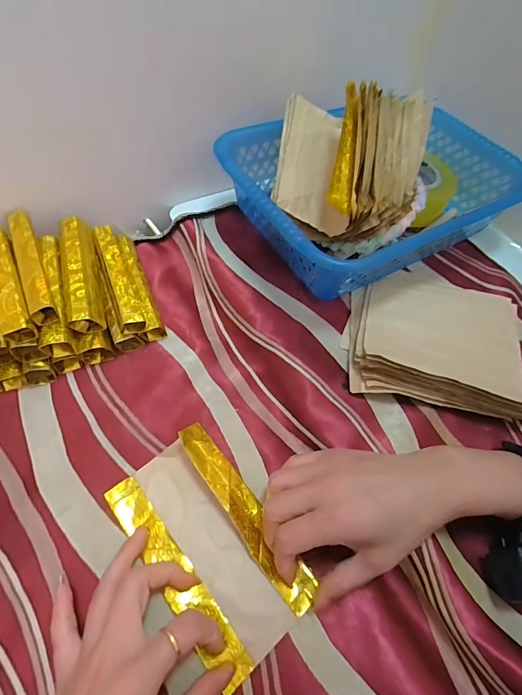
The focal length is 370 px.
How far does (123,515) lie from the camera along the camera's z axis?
0.930 feet

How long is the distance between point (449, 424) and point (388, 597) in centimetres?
14.5

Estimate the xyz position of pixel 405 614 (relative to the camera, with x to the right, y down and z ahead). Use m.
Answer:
(0.102, 0.187, 0.261)

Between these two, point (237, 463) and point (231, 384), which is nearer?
point (237, 463)

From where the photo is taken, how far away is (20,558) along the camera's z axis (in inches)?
10.58

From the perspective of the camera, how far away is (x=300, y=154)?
0.376m

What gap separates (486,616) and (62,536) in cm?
29.7

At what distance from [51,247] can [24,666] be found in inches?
12.72

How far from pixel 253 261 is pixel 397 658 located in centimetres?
36.3

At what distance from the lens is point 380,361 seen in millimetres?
313

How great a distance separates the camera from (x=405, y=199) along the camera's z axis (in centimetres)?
35.7

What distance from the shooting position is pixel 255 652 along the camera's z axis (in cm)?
24.5

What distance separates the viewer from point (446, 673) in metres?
0.247

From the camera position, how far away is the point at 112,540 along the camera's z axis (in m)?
0.275

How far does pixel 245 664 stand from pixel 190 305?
30.0cm

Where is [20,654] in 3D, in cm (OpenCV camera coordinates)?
(-14.7, 18.9, 24.2)

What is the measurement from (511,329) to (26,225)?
48.4 cm

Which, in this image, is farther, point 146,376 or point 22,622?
point 146,376

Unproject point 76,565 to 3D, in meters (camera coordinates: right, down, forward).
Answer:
(-0.126, 0.150, 0.268)

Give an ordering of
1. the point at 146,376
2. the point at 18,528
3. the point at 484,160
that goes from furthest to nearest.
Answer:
the point at 484,160 → the point at 146,376 → the point at 18,528

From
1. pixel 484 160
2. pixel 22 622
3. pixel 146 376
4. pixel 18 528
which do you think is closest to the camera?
pixel 22 622

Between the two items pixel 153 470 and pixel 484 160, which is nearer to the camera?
pixel 153 470

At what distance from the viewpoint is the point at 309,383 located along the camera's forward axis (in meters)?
0.339
